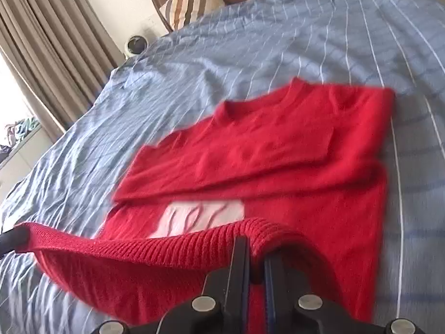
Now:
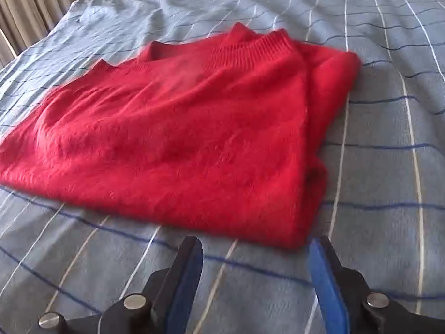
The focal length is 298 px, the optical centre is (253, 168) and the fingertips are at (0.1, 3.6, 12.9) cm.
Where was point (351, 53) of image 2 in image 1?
[387, 88]
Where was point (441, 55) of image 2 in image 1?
out of view
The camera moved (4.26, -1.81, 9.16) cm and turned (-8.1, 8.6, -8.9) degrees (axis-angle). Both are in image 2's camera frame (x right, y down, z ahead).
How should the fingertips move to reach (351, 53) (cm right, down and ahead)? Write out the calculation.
Match in image 1: (387, 88)
Lens distortion: too large to triangulate
Depth by eye ≈ 23.7 cm
Right of the camera ≈ 8.6 cm
Down from the camera ≈ -10.0 cm
From the fingertips = (right, down, depth) - fingertips = (8.6, -10.0, 23.7) - (0.1, 3.6, 12.9) = (8.5, -13.6, 10.8) cm
If I closed now, would that point be between the fingertips? no
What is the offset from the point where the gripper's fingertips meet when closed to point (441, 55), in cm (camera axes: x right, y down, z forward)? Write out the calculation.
Match in image 1: out of view, so can't triangulate
Depth by eye ≈ 23.2 cm
Right of the camera ≈ 18.3 cm
Down from the camera ≈ -11.0 cm
From the fingertips = (right, down, depth) - fingertips = (18.3, -11.0, 23.2) - (0.1, 3.6, 12.9) = (18.2, -14.6, 10.3) cm
If I closed now, would that point be between the fingertips? no
